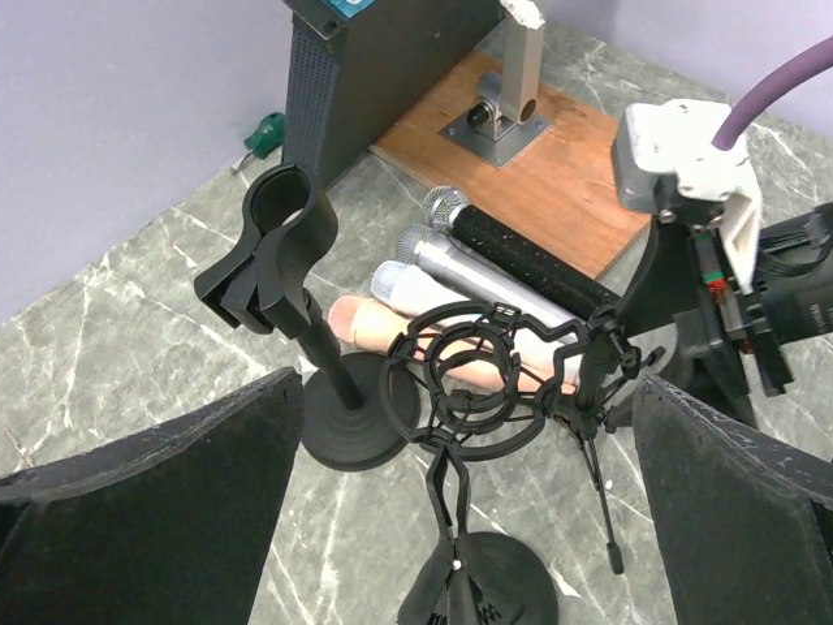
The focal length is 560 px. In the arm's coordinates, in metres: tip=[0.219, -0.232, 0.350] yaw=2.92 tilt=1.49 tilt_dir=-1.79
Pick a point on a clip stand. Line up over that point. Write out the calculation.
Clip stand: pixel (249, 287)
Where the gripper would land: (495, 585)
Offset right in the picture ≈ -0.127 m
Offset up in the picture ≈ 0.109 m
Picture right, in the arm's axes = (cos(yaw), sin(yaw)) = (cos(2.92), sin(2.92)) = (-0.976, 0.220)
Picture up, in the arm's axes = (-sin(yaw), cos(yaw)) = (-0.220, -0.976)
Move = offset right · picture right + offset up · picture up = -0.127 · (-0.976, 0.220) + 0.109 · (-0.220, -0.976) = (0.100, -0.134) m
Goal = tip + move = (0.219, -0.232) + (0.100, -0.134) = (0.319, -0.366) m
Length of the move = √(0.100² + (-0.134)²) = 0.167 m
Lined up to begin with (within 0.02 m)? 0.167 ≥ 0.02, so no
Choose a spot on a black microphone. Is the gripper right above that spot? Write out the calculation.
Black microphone: pixel (517, 254)
Where the gripper would land: (495, 585)
Offset right in the picture ≈ 0.019 m
Offset up in the picture ≈ 0.292 m
Picture right, in the arm's axes = (cos(yaw), sin(yaw)) = (cos(2.92), sin(2.92)) = (-0.976, 0.220)
Picture up, in the arm's axes = (-sin(yaw), cos(yaw)) = (-0.220, -0.976)
Move = offset right · picture right + offset up · picture up = 0.019 · (-0.976, 0.220) + 0.292 · (-0.220, -0.976) = (-0.083, -0.281) m
Goal = tip + move = (0.219, -0.232) + (-0.083, -0.281) = (0.136, -0.513) m
Length of the move = √((-0.083)² + (-0.281)²) = 0.293 m
Lined up (within 0.02 m)? 0.293 ≥ 0.02, so no
